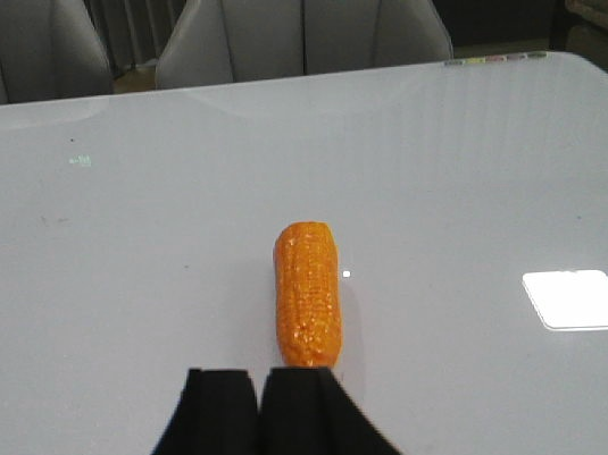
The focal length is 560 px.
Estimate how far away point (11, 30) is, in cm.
111.7
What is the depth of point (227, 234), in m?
0.478
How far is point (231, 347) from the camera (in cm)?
36.0
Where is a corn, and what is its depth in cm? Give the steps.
Location: (306, 252)
Opposite edges: (276, 296), (338, 294)
Span in the image = √((338 - 276)² + (296 - 294)²) = 62 px
True span ≈ 3.7 cm
Depth = focal length × true span / span in the image = 560 × 3.7 / 62 = 33.4 cm
